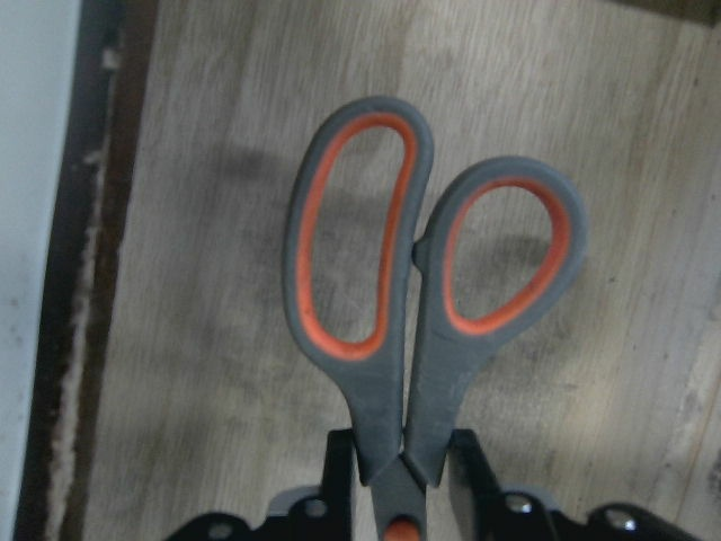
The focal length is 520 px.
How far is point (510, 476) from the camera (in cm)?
19.4
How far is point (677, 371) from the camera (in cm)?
18.7
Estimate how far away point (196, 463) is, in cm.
19.3
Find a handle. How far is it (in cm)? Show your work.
Position in the image: (366, 366)
Edge pixels: (283, 279), (405, 292)
Span in pixels = √((405 − 283)² + (292 − 279)²) = 123 px
True span ≈ 3.2 cm
Depth = focal length × true span / span in pixels = 520 × 3.2 / 123 = 13.5 cm
